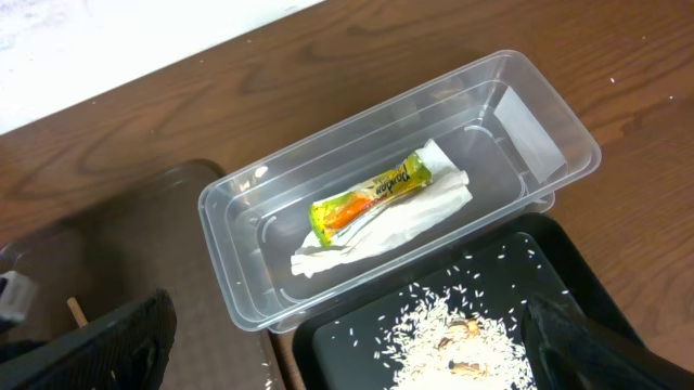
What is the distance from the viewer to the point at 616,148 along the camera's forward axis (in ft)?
1.24

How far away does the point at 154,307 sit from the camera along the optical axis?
0.287 ft

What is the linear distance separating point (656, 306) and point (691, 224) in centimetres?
9.2

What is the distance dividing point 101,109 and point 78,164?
8.3cm

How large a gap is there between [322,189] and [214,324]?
0.602 feet

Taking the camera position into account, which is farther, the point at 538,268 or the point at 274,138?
the point at 274,138

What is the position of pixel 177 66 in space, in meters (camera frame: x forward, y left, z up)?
(0.498, 0.237, 0.181)

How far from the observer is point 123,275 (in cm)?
40.0

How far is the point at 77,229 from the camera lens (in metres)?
0.43

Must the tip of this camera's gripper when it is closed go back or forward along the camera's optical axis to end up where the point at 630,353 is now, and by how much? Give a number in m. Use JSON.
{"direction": "back", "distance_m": 0.031}

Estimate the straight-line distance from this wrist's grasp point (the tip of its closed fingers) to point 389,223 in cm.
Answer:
26.5

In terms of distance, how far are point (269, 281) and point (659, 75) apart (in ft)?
1.63

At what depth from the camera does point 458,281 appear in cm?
35.1

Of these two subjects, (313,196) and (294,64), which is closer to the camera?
(313,196)

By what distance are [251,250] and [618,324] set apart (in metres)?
0.35

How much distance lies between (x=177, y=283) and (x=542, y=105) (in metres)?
0.41

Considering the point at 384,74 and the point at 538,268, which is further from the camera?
the point at 384,74

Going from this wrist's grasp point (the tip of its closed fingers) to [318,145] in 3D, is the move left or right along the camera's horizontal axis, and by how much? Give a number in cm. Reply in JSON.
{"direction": "left", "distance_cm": 2.3}

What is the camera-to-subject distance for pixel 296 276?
370 millimetres

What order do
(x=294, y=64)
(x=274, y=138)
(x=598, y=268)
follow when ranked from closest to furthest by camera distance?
(x=598, y=268) < (x=274, y=138) < (x=294, y=64)

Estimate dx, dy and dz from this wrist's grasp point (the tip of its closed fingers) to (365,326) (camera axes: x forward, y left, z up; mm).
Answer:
(253, -22, -97)

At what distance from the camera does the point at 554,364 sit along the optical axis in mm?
83

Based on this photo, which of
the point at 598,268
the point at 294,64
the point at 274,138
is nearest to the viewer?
the point at 598,268

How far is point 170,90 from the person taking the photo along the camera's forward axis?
48.5 centimetres

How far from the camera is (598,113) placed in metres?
0.39

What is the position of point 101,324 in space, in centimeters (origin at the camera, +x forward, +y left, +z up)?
(7.6, 5.3, -2.9)

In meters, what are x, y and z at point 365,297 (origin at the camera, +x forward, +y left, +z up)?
(0.354, -0.022, -0.105)
